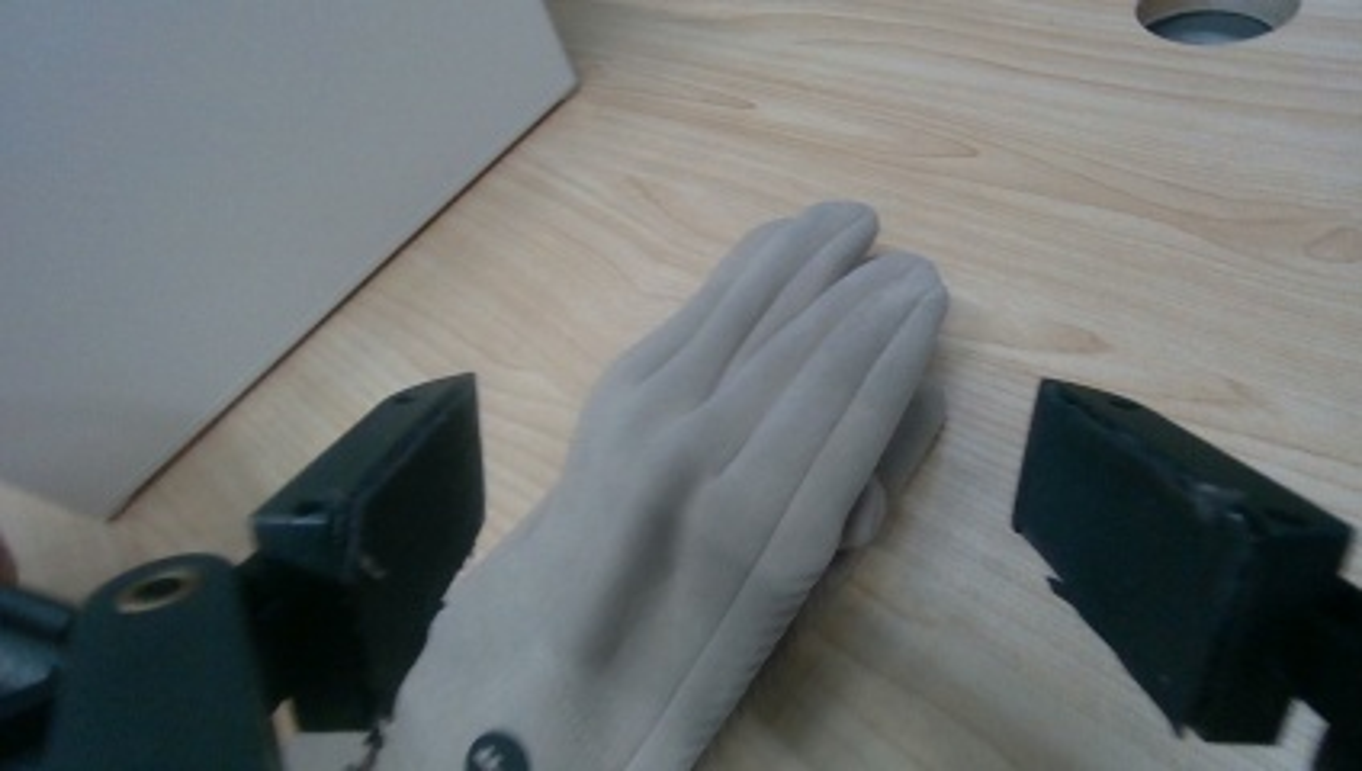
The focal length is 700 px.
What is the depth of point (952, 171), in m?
0.249
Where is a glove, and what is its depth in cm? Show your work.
Position in the image: (750, 441)
Edge pixels: (572, 447), (791, 616)
Apparent size = sqrt((791 - 572)**2 + (616 - 447)**2) = 277 px
Real size ~ 6.8 cm
Distance from the camera = focal length * real size / apparent size = 700 * 6.8 / 277 = 17.2 cm
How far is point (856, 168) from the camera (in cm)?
26.3
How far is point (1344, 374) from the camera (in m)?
0.174
